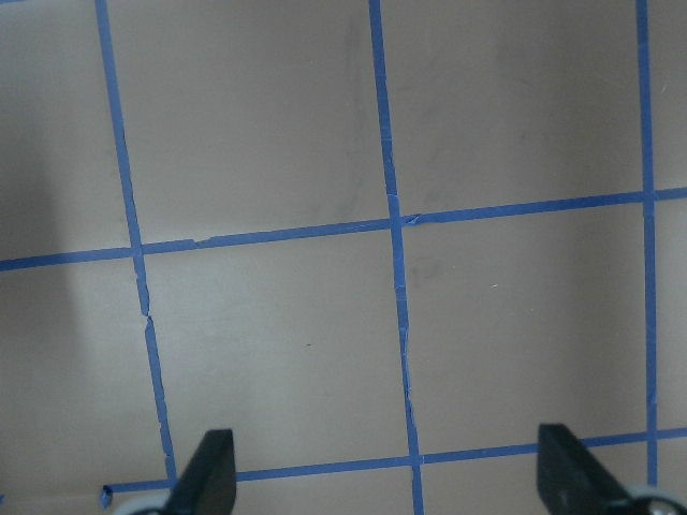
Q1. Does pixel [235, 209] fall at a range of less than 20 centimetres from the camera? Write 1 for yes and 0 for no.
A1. 0

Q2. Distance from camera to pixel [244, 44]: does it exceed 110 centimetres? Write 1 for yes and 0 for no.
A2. 0

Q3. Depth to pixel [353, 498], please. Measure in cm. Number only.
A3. 50.4

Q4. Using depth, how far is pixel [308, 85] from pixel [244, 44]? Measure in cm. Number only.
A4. 6.7

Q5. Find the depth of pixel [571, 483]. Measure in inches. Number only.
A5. 4.8

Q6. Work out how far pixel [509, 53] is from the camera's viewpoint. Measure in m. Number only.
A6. 0.446

